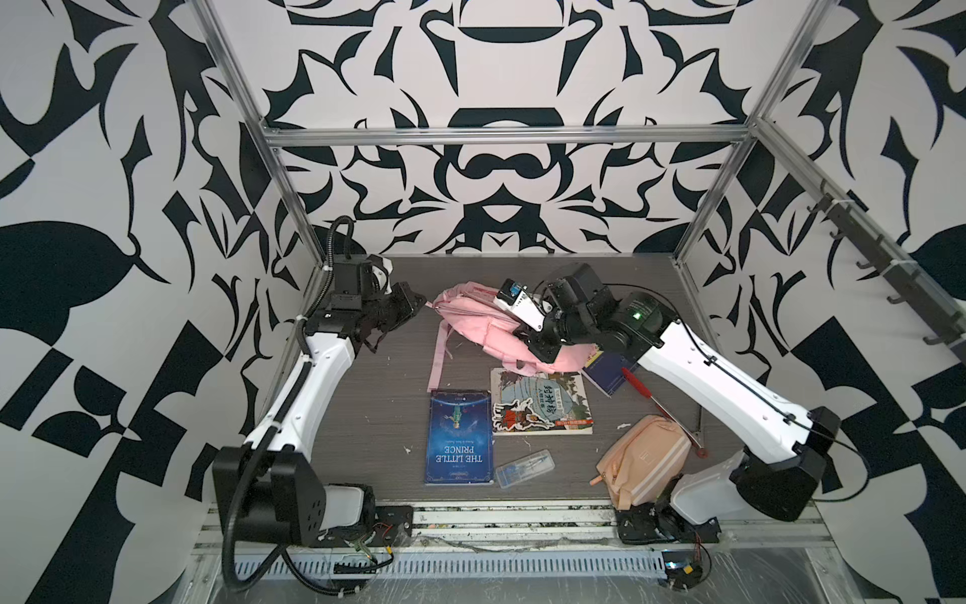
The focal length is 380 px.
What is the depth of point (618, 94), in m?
0.899
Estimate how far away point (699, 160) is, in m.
1.037
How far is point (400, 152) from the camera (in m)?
1.017
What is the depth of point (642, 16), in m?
0.781
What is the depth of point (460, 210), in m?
1.161
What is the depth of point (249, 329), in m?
0.932
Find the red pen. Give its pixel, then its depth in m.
(702, 452), 0.840 m
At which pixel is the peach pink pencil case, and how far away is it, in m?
(638, 457), 0.829 m
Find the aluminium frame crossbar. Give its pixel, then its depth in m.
(270, 136), 0.947 m
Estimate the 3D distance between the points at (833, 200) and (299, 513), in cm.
98.6
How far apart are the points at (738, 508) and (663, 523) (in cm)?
17.6
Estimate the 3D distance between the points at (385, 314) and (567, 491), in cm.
52.8
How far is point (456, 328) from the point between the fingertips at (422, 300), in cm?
12.8
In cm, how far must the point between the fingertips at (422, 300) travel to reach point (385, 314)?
13.9
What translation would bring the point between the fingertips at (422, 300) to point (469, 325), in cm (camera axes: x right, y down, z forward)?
10.4, 4.7, -9.8
